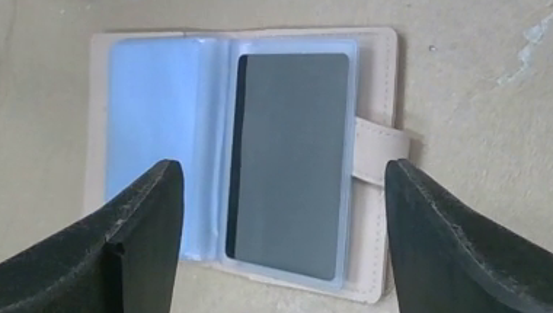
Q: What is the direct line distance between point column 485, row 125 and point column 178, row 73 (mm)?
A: ~136 mm
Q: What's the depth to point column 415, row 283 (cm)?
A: ~11.5 cm
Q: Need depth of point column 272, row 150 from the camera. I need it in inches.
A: ~10.1 in
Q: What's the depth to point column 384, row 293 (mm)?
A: ~242 mm
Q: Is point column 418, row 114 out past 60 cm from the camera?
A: no
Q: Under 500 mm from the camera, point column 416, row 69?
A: yes
